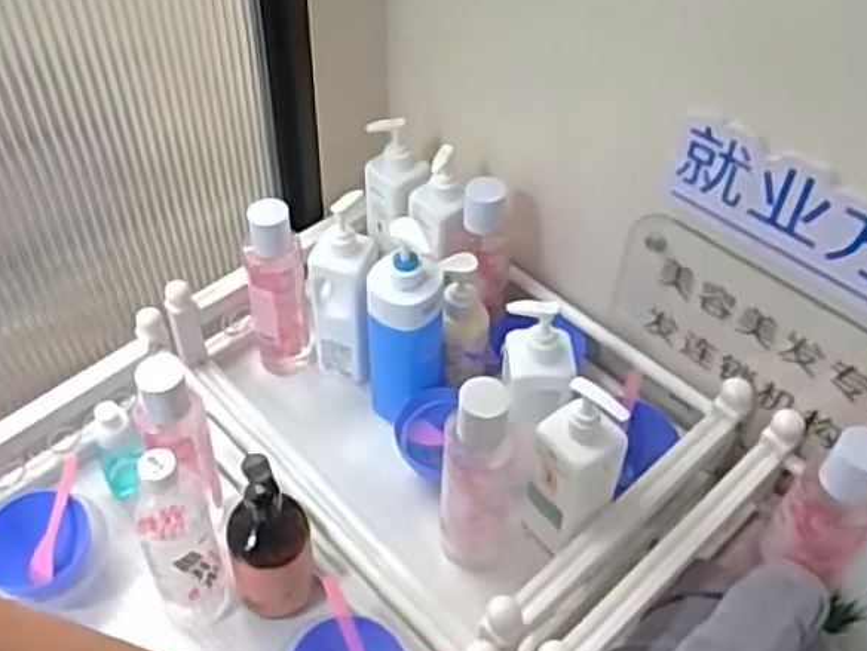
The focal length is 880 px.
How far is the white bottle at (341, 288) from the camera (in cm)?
93.5
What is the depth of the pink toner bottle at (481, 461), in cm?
77.3
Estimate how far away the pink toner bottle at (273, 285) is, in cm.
95.5
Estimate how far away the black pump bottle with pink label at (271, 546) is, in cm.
74.9
